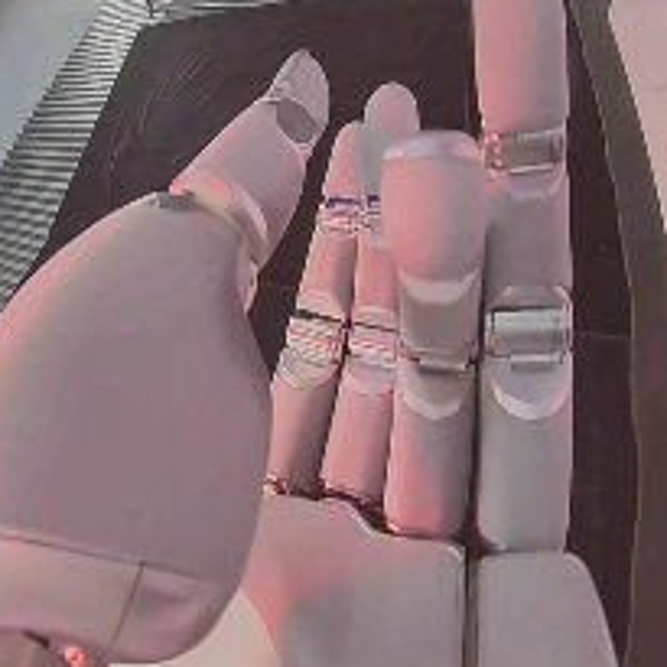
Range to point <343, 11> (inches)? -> The depth is 42.7 inches.
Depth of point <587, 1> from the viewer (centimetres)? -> 34.4 centimetres, roughly.
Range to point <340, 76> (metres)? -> It's about 0.990 metres away.
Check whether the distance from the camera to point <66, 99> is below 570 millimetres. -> No
